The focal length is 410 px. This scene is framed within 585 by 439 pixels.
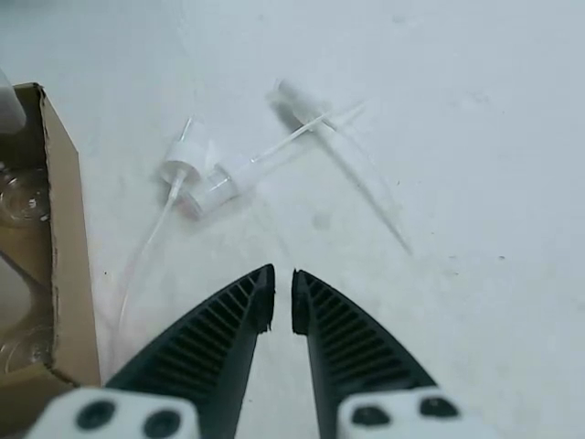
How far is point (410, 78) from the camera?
32.3 centimetres

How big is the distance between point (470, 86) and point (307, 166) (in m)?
0.15

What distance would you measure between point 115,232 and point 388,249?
15.6 cm

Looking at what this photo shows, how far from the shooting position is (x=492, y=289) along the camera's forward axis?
0.742 ft

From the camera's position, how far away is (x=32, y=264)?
219 millimetres

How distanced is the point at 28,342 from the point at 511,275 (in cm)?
25.1

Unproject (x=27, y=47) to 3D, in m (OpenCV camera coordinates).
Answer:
(-0.215, -0.136, 0.324)

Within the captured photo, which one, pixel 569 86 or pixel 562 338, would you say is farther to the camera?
pixel 569 86

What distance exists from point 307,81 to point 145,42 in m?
0.14

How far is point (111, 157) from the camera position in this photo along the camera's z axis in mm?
264

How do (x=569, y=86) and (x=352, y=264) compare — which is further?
(x=569, y=86)

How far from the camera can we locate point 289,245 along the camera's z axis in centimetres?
23.6

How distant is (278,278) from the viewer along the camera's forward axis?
22.4 centimetres

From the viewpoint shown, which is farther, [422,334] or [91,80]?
[91,80]

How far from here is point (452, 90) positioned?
12.50 inches

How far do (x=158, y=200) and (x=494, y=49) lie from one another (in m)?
0.30

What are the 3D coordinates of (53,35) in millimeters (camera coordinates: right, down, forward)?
(-201, -150, 334)

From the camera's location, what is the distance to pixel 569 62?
1.136 feet

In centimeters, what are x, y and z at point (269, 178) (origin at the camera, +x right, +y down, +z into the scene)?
(-2.0, -2.6, 26.1)

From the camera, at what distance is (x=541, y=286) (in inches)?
9.00

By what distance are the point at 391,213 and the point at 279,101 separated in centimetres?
12.0
